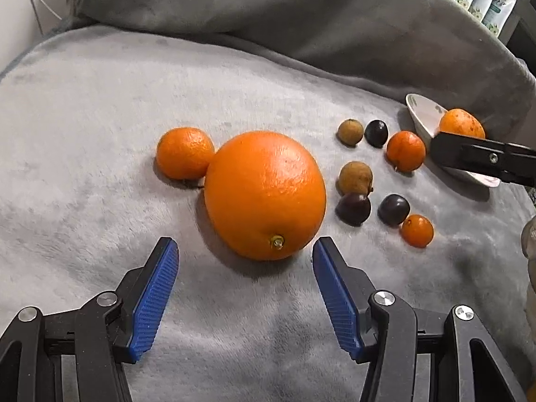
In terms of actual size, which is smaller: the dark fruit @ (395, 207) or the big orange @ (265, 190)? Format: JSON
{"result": "dark fruit"}
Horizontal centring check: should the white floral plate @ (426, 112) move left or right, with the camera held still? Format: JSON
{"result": "left"}
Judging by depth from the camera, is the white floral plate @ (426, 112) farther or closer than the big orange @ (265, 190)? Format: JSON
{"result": "farther"}
